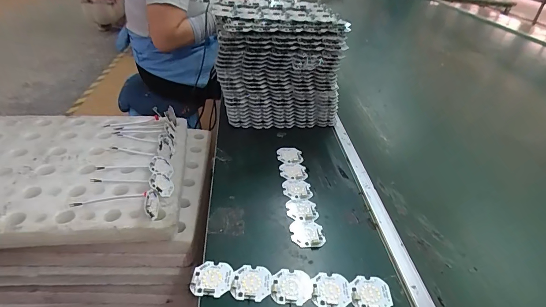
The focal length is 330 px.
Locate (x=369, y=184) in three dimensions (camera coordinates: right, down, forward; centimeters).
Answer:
(16.8, 5.3, 57.4)

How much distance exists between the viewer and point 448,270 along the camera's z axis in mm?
458

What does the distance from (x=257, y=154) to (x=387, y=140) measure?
0.970 ft

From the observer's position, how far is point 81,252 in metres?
0.546

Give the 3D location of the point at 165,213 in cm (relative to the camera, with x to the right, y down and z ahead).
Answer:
(-18.0, 10.0, 55.2)

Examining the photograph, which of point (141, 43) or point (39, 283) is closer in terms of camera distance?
point (39, 283)

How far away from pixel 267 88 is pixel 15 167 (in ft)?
1.589

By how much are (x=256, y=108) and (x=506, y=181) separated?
6.428ft

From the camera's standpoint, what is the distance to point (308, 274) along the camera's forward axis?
1.368ft

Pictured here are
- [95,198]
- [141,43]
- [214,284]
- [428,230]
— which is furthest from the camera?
[141,43]

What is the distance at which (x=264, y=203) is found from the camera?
1.684 feet

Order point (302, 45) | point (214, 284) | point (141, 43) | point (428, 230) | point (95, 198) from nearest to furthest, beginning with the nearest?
point (214, 284) < point (428, 230) < point (95, 198) < point (302, 45) < point (141, 43)

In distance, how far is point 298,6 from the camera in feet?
2.238

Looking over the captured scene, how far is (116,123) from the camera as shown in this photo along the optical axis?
751 mm

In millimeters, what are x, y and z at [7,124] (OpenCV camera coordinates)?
(-593, -64, 739)

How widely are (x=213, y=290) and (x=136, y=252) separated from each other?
23.7 centimetres

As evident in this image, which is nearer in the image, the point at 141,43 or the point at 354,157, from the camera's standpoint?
the point at 354,157

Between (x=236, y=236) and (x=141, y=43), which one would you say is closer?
(x=236, y=236)

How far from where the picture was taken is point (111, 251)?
55.2cm

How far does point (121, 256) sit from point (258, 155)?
29.5cm

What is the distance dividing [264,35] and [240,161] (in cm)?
23.1

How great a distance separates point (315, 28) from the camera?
61.0cm

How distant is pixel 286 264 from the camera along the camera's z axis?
16.69 inches
